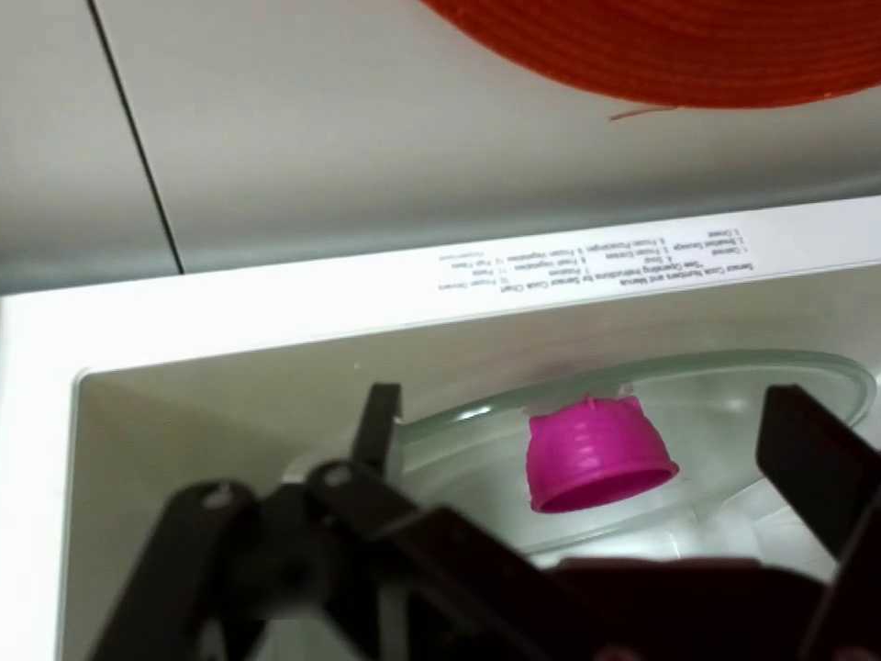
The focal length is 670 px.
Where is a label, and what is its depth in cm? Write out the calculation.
Position in the image: (687, 255)
Edges: (439, 271), (750, 250)
Size in the image = √((750 − 439)² + (271 − 250)²) = 312 px
Real size ≈ 11.9 cm
Distance from the camera = focal length × real size ÷ size in the image = 670 × 11.9 ÷ 312 = 25.6 cm
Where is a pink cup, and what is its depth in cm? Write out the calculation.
Position in the image: (597, 455)
Edges: (526, 474), (656, 430)
Size in the image = √((656 − 526)² + (474 − 430)²) = 137 px
Real size ≈ 5.3 cm
Distance from the camera = focal length × real size ÷ size in the image = 670 × 5.3 ÷ 137 = 25.9 cm
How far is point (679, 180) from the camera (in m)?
0.284
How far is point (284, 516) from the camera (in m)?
0.111
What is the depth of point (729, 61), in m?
0.225
